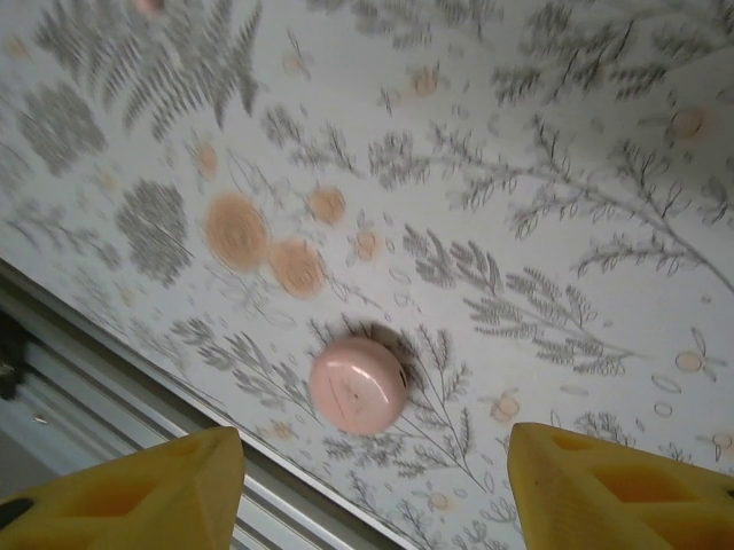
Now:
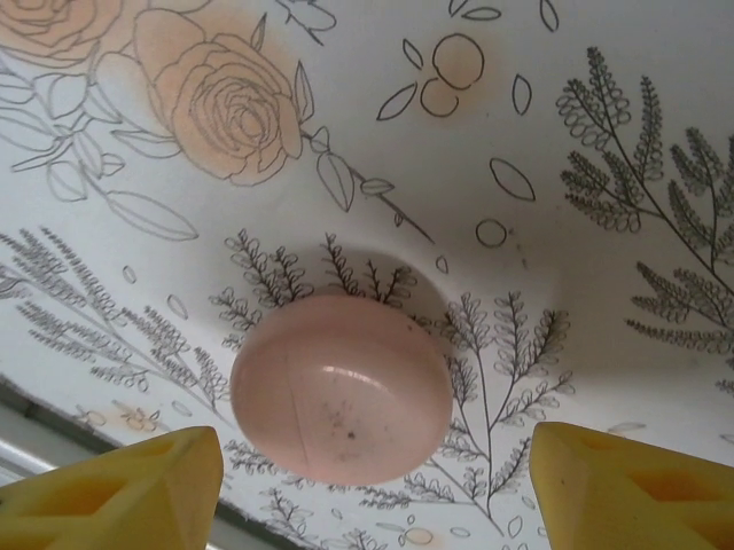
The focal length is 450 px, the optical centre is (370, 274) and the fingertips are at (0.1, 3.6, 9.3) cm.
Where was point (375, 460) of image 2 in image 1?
[371, 413]
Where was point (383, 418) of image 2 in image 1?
[367, 387]
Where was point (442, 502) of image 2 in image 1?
[440, 467]
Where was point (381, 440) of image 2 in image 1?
[370, 400]
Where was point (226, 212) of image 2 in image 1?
[304, 312]
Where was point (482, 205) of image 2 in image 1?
[392, 289]
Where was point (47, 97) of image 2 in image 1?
[244, 281]
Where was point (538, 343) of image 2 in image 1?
[442, 348]
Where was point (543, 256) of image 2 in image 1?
[424, 305]
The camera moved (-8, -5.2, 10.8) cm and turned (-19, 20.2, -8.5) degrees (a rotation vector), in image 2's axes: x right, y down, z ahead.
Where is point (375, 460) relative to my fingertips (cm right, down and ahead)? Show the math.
In image 1: (371, 413)
Lens distortion: small
Without the rotation = (371, 413) rotated by (19, -20.2, 8.5) degrees = (198, 249)
Parallax in y = 249 - 460 = -211 px
Pixels from centre = 249 - 274 = -25 px
Depth = (focal length * move down - pixels from centre * move ahead) / parallax = (450 * (-5.2) - (-25) * 10.8) / (-211) = (-2340 - (-270)) / (-211) = -2070 / (-211) = 9.8 cm
Right of the camera = (x - centre x) * depth / focal length = (375 - 370) * 9.8 / 450 = 0.1 cm
Down from the camera = (y - centre y) * depth / focal length = (460 - 274) * 9.8 / 450 = 4.1 cm
From the fingertips = (right, down, depth) - fingertips = (0.1, 4.1, 9.8) - (0.1, 3.6, 9.3) = (0.0, 0.5, 0.5) cm
Would closing now pinch that exact spot? yes
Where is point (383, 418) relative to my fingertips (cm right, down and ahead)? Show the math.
In image 1: (367, 387)
Lens distortion: small
Without the rotation = (367, 387) rotated by (19, -20.2, 8.5) degrees = (196, 223)
Parallax in y = 223 - 418 = -195 px
Pixels from centre = 223 - 274 = -51 px
Depth = (focal length * move down - pixels from centre * move ahead) / parallax = (450 * (-5.2) - (-51) * 10.8) / (-195) = (-2340 - (-550.8)) / (-195) = -1789.2 / (-195) = 9.2 cm
Right of the camera = (x - centre x) * depth / focal length = (383 - 370) * 9.2 / 450 = 0.3 cm
Down from the camera = (y - centre y) * depth / focal length = (418 - 274) * 9.2 / 450 = 2.9 cm
From the fingertips = (right, down, depth) - fingertips = (0.3, 2.9, 9.2) - (0.1, 3.6, 9.3) = (0.2, -0.7, -0.1) cm
Would closing now pinch that exact spot? yes
